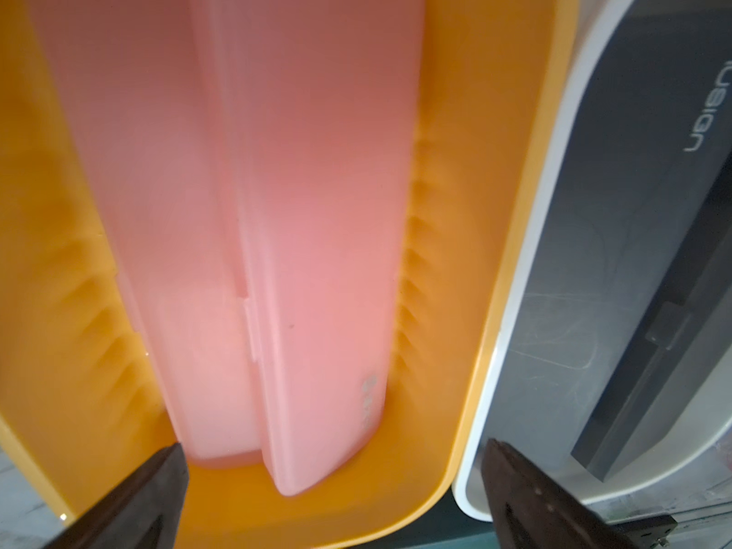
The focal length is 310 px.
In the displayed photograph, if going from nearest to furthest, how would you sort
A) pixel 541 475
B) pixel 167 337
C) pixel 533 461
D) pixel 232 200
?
pixel 541 475 < pixel 232 200 < pixel 167 337 < pixel 533 461

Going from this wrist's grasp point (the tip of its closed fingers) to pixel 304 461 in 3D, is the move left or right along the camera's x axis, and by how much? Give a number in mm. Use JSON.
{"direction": "left", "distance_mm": 23}

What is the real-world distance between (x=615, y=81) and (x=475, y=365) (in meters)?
0.10

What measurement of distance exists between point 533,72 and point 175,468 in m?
0.14

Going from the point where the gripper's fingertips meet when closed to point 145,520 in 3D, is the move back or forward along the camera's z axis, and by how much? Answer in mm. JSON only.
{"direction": "back", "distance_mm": 25}

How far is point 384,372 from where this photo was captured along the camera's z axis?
0.572ft

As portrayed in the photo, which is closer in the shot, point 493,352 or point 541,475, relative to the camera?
point 541,475

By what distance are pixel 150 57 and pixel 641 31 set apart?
0.14 m

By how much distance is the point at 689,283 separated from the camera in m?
0.13

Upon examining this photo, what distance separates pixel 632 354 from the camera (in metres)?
0.14

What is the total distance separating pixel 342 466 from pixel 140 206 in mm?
166

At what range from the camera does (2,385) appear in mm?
83

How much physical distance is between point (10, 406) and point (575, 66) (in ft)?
0.60

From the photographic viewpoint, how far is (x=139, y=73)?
0.09 metres

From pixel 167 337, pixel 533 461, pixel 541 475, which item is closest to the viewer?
pixel 541 475

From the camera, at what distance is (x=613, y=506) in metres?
0.39

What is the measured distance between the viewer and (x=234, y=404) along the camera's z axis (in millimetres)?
147

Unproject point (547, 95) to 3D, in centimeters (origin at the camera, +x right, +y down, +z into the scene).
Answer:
(4.2, -3.9, 7.9)

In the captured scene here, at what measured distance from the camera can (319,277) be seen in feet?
0.39

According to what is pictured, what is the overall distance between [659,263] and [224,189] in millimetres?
159

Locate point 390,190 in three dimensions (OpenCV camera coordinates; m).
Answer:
(0.009, -0.032, 0.128)

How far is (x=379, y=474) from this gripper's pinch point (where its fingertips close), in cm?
9.9

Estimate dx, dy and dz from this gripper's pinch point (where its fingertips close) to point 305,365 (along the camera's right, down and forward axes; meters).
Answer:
(-0.017, -0.017, 0.037)

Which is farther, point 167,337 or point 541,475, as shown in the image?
point 167,337

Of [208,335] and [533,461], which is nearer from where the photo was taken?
[208,335]

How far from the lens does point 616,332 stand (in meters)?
0.14

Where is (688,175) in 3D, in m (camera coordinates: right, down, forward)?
(0.103, -0.030, 0.113)
